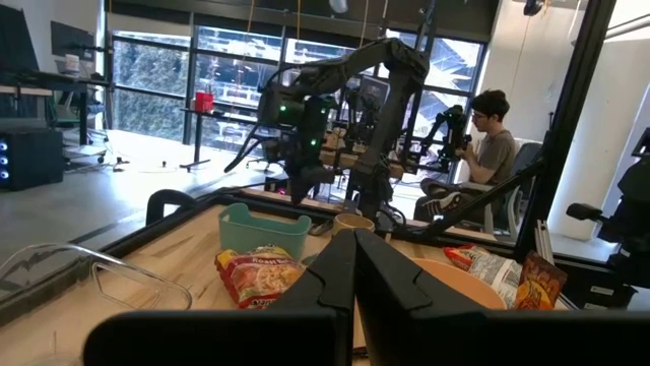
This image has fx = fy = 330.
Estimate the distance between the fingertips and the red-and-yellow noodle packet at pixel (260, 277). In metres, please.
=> 0.335
